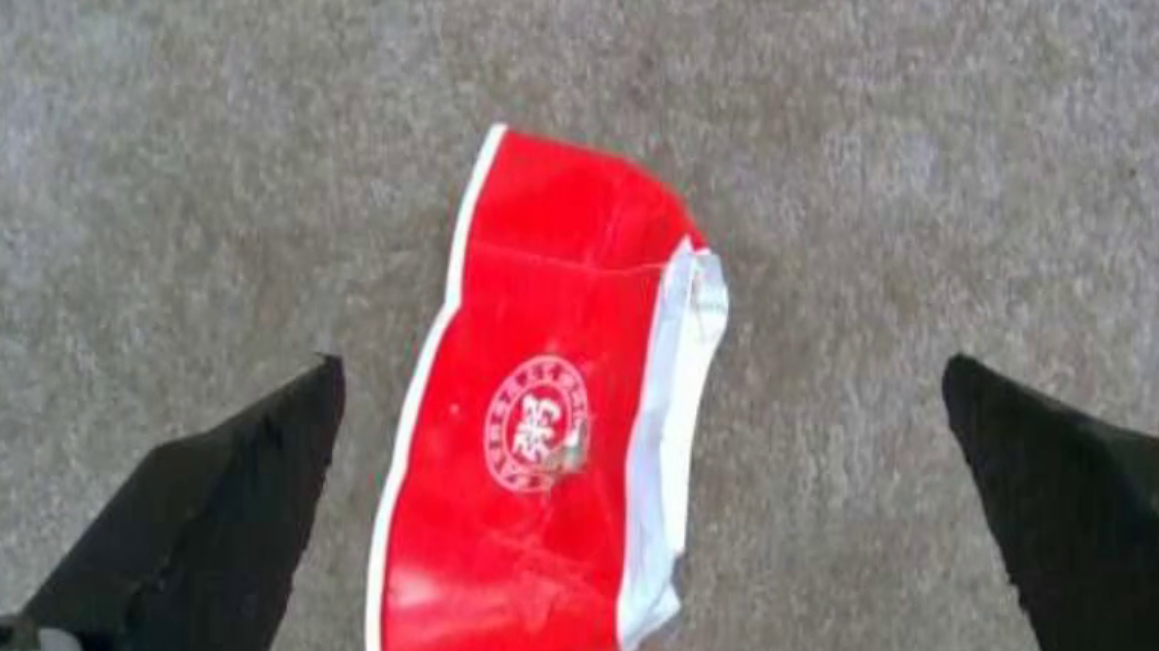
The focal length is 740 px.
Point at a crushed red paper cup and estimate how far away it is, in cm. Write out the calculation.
Pixel: (534, 500)
Endpoints: (402, 409), (689, 457)
Apparent size = sqrt((689 - 402)^2 + (457 - 409)^2) = 291 px
Actual size: about 10.0 cm
Distance = focal length * actual size / apparent size = 740 * 10.0 / 291 = 25.4 cm
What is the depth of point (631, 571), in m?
0.226
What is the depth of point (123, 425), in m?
0.274
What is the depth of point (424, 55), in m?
0.312
